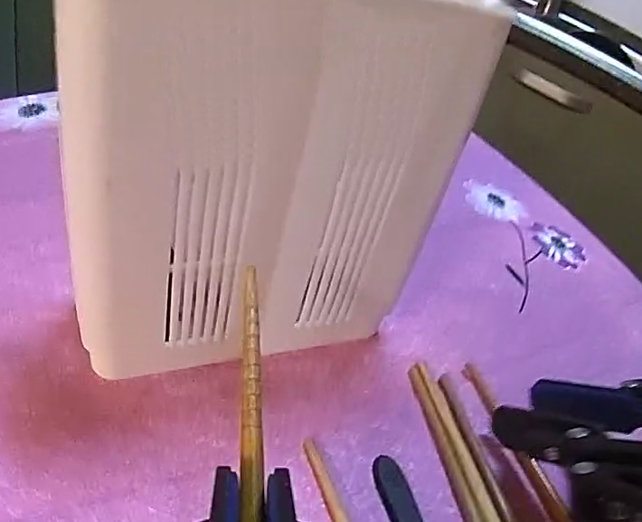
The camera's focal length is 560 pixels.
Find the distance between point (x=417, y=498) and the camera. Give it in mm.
The z-distance from the camera to point (x=417, y=498) is 196 mm.
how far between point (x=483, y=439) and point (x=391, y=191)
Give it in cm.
distance from point (x=483, y=439) to point (x=391, y=191) is roughly 11.5 cm
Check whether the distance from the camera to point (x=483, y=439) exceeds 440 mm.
No
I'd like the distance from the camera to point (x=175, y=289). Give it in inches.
In this image, the depth of point (x=175, y=289) is roughly 7.2 in.
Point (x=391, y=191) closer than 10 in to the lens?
Yes
